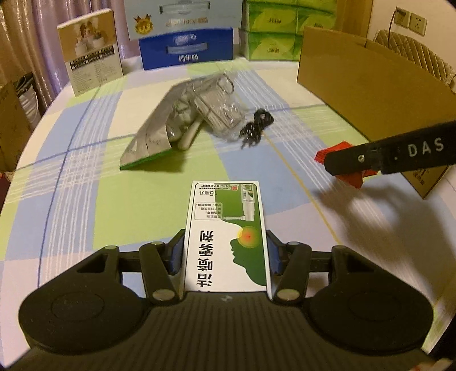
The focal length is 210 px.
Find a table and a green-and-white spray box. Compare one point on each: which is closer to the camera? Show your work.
Table: at (85, 217), depth ≈ 18.5 cm
Green-and-white spray box: at (227, 237), depth ≈ 13.2 cm
Compare the depths: 13.2 < 18.5
Answer: green-and-white spray box
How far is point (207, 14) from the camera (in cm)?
37.7
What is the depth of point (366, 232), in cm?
17.4
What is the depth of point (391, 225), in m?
0.175
